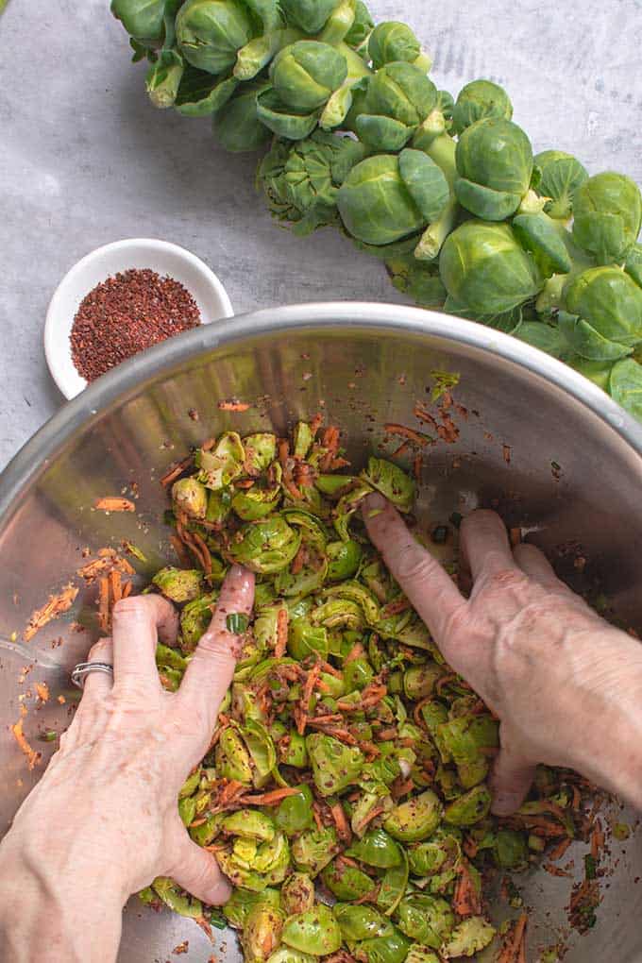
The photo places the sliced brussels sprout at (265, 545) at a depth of 562 millimetres.
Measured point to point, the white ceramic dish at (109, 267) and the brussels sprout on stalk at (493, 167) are 192 millimetres apart.
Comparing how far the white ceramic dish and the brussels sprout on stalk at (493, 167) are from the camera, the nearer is the brussels sprout on stalk.
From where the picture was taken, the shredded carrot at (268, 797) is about 557 millimetres away.
